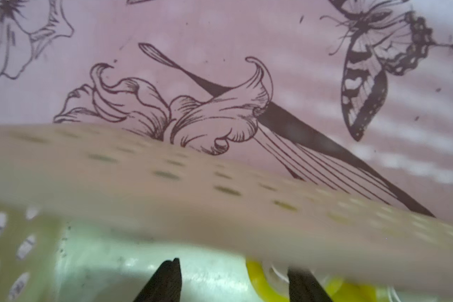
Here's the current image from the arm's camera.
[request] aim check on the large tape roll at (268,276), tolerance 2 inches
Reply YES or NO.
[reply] YES.
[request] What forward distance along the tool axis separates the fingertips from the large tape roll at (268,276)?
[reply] About 0.3 inches along the axis.
